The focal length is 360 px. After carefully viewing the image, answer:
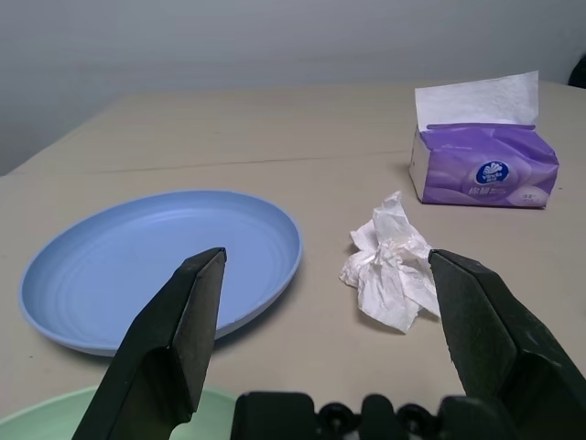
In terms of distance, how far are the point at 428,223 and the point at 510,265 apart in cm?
8.0

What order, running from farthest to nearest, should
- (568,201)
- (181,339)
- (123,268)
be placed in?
(568,201) → (123,268) → (181,339)

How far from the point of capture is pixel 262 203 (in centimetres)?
32.0

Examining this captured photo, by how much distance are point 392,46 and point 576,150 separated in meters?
0.870

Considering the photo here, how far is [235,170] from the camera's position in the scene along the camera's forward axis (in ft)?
1.530

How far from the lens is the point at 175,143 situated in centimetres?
58.5

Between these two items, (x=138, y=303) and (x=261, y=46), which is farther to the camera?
(x=261, y=46)

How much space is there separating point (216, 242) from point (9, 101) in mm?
1507

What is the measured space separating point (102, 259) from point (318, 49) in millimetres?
1152

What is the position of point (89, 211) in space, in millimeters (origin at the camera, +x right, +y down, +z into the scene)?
(-219, -12, 378)

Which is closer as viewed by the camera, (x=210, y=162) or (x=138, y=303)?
(x=138, y=303)

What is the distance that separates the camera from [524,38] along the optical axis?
122.5 centimetres

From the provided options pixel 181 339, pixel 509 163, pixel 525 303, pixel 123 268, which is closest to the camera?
pixel 181 339

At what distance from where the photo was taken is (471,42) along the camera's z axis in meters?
1.215

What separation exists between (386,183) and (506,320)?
1.144 feet

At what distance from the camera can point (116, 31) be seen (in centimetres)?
120.8

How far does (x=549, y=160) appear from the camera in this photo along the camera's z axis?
32.8 centimetres

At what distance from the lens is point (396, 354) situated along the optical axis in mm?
204

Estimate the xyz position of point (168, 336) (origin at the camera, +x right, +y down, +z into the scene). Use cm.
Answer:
(-2.7, 2.4, 7.5)

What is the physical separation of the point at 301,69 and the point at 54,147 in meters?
0.893

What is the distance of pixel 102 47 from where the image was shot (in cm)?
123.5

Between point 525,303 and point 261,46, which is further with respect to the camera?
point 261,46

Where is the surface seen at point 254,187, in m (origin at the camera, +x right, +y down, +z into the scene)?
(-0.047, -0.041, 0.418)
